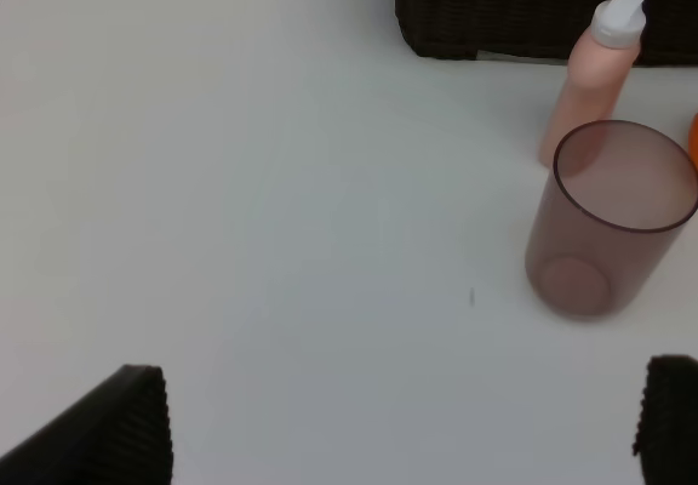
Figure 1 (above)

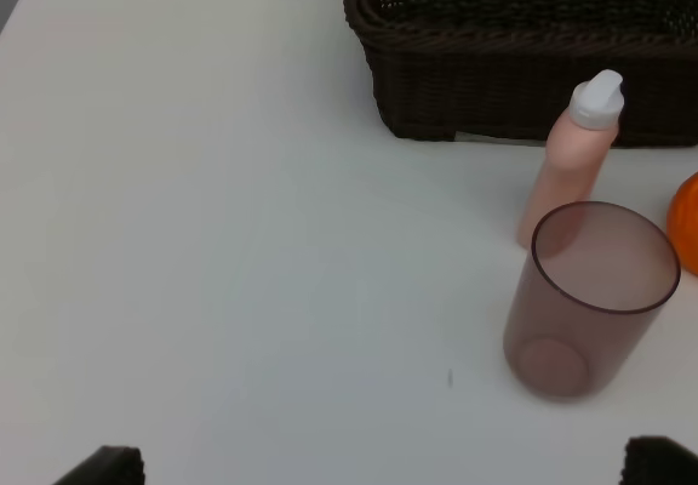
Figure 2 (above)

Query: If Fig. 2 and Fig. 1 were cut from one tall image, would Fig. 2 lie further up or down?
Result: Up.
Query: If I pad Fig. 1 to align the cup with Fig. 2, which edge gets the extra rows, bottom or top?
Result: Top.
